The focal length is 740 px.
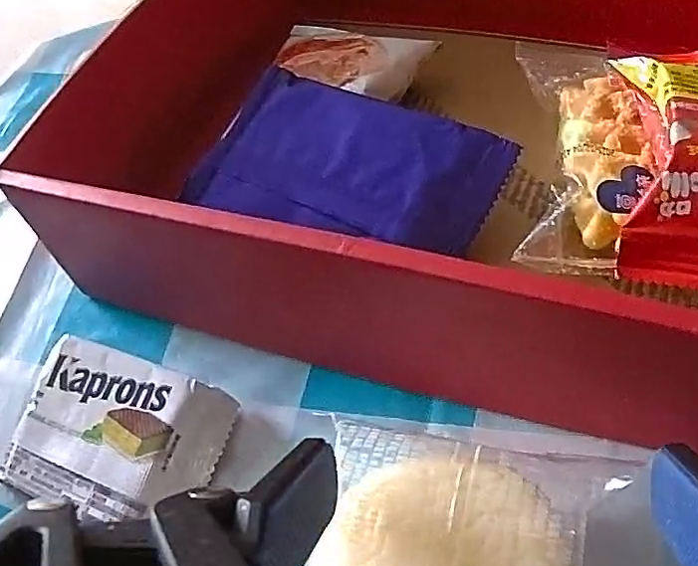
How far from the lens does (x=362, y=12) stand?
1.103 feet

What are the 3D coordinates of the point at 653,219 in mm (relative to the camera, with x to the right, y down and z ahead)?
(78, -17, 180)

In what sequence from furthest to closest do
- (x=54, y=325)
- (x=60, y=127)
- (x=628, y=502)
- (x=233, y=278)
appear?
(x=54, y=325) → (x=60, y=127) → (x=233, y=278) → (x=628, y=502)

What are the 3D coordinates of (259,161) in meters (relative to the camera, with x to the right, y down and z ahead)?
(-0.031, -0.041, 0.249)

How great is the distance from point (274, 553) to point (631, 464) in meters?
0.128

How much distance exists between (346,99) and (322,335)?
0.088 meters

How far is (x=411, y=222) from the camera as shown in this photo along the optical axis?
22.7 centimetres

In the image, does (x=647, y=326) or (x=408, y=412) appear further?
(x=408, y=412)

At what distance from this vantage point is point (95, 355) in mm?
243

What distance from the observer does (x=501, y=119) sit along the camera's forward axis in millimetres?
279

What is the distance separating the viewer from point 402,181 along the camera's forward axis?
9.17 inches

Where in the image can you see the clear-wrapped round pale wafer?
[452, 564]

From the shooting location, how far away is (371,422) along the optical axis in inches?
8.72

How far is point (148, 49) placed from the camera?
0.278 meters

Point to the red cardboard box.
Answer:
(487,350)

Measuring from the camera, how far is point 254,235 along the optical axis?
18.2 cm

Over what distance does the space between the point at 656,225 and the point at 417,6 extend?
186 mm

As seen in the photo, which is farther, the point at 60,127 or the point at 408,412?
the point at 60,127

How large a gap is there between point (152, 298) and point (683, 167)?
17.5 cm
